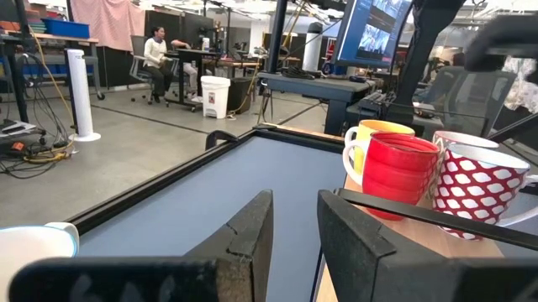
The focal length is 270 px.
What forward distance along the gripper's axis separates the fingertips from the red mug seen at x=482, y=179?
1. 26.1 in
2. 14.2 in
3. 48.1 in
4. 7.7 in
4.
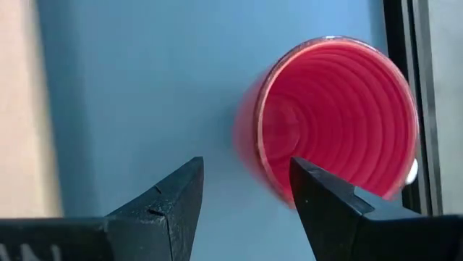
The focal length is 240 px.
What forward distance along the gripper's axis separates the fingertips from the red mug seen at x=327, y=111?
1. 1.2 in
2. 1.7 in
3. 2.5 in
3.
